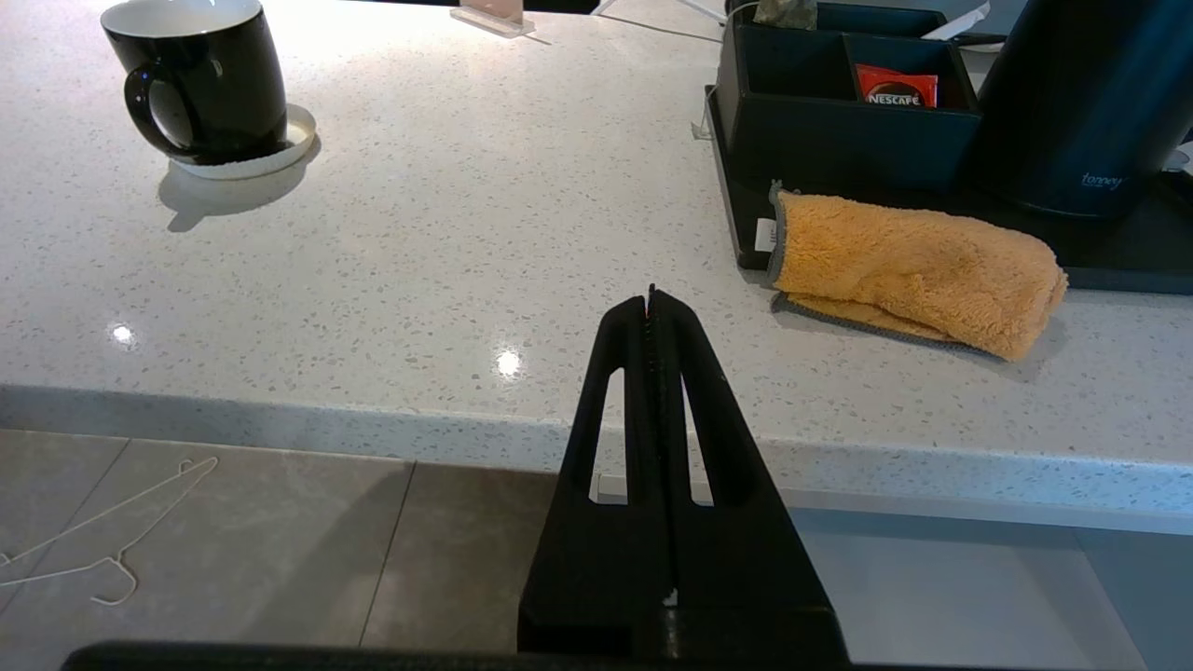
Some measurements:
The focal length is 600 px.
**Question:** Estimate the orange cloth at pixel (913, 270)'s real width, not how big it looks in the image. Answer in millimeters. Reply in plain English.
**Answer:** The real-world width of the orange cloth at pixel (913, 270) is close to 68 millimeters.

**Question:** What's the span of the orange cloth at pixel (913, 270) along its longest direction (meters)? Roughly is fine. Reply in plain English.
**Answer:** The real-world length of the orange cloth at pixel (913, 270) comes to approximately 0.16 meters.

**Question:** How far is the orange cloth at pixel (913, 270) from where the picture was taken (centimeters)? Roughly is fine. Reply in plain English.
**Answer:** The orange cloth at pixel (913, 270) is at a depth of 31 centimeters.

